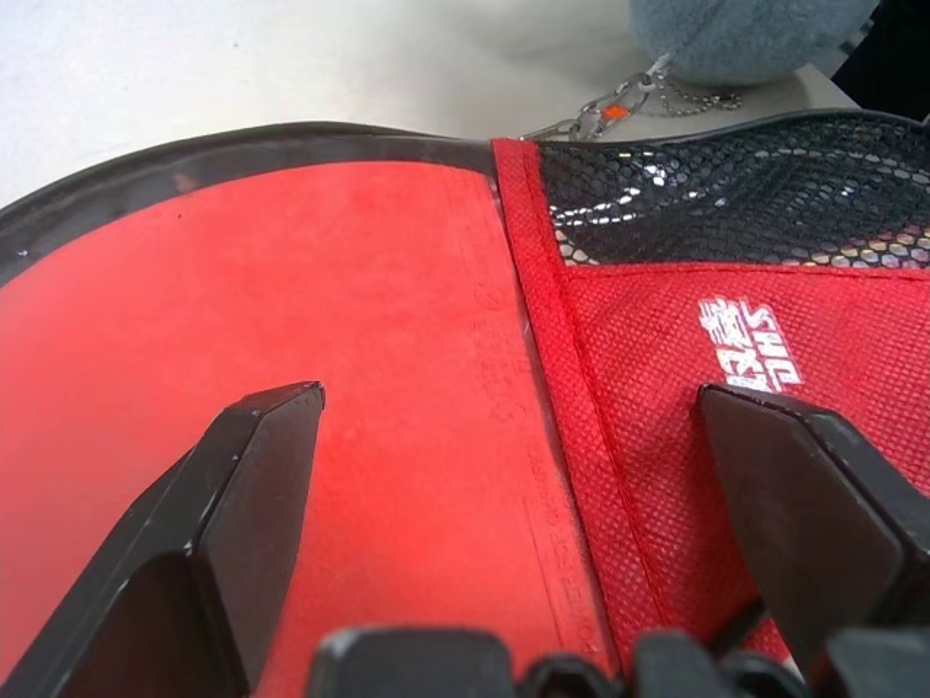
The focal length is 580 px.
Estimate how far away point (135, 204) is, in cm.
14.9
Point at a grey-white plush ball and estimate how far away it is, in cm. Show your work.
Position in the image: (724, 42)
Edges: (640, 42), (840, 42)
Apparent span = 840 − 640 = 200 px
True span ≈ 5.7 cm
Depth = focal length × true span / apparent span = 580 × 5.7 / 200 = 16.5 cm
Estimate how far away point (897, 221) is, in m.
0.131
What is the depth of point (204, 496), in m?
0.064
